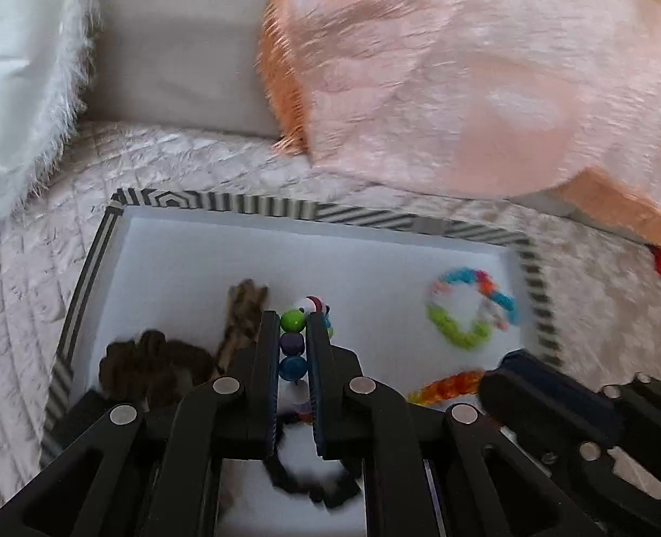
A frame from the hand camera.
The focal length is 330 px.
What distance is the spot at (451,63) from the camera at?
8.4 inches.
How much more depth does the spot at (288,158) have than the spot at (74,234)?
3.4 inches.
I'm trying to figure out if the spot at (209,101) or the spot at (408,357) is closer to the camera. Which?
The spot at (408,357).
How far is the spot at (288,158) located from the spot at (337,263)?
5.0 inches.
